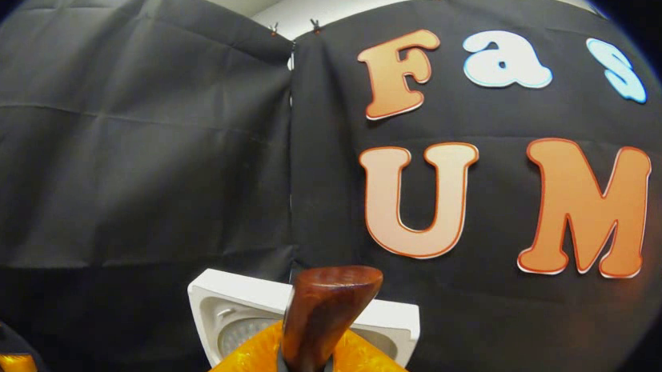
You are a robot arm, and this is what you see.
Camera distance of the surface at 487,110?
roughly 50.9 centimeters

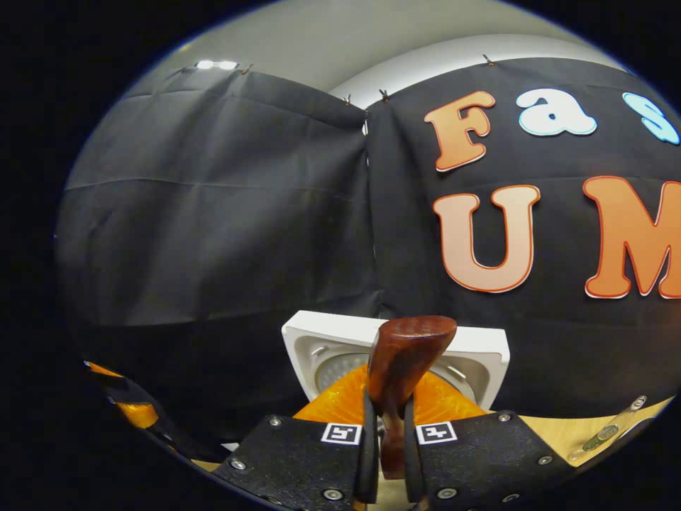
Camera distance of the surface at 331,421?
roughly 7.4 centimeters

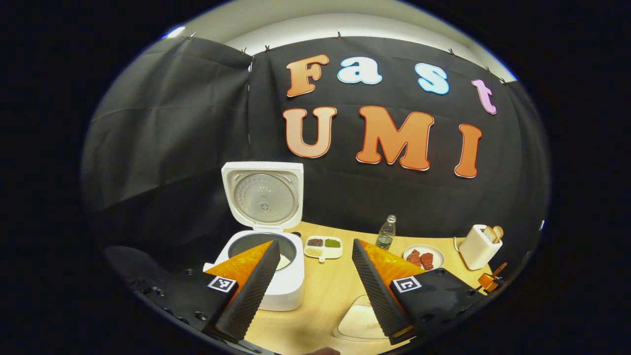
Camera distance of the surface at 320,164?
roughly 84.5 centimeters

